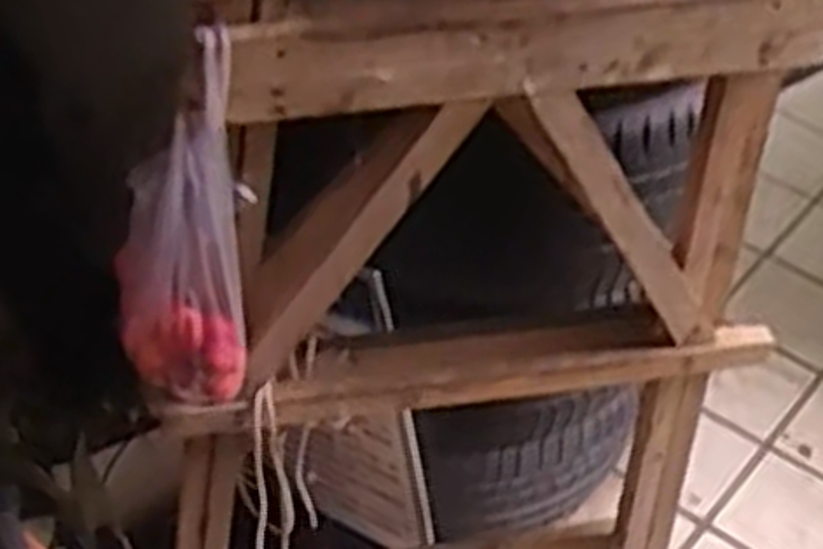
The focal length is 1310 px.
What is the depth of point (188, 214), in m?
1.195
